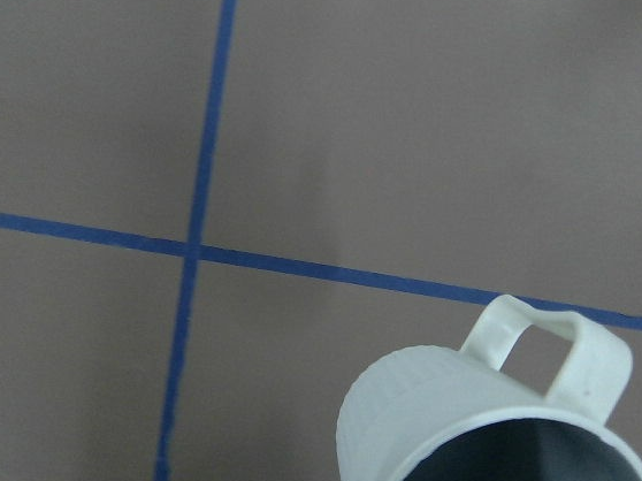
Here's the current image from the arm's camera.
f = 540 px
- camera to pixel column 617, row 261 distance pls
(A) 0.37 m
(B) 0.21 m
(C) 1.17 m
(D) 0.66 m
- (A)
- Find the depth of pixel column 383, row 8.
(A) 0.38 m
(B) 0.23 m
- (A)
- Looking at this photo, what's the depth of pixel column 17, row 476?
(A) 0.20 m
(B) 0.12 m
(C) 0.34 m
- (C)
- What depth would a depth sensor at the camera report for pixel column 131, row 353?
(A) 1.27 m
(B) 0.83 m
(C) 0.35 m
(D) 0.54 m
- (C)
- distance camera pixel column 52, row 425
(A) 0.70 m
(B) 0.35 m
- (B)
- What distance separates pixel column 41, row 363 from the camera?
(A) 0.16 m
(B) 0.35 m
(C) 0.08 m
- (B)
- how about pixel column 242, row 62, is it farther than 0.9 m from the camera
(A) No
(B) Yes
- (A)
